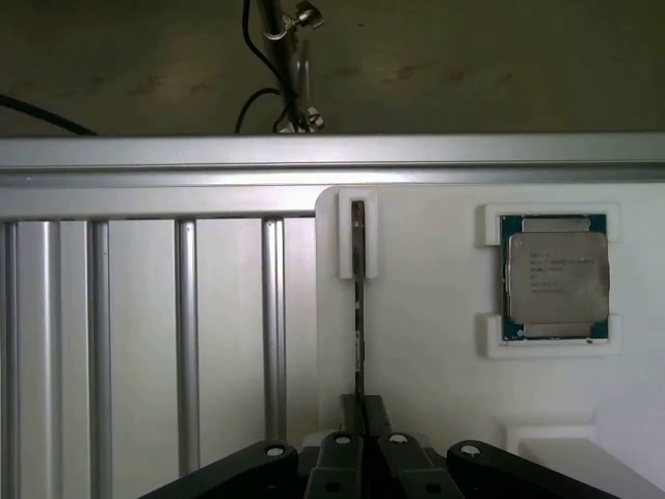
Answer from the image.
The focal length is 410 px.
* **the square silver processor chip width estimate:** 1.6 in
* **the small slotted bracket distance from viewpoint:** 6.2 in
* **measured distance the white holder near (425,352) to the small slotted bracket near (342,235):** 2.6 in
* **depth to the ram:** 6.9 in
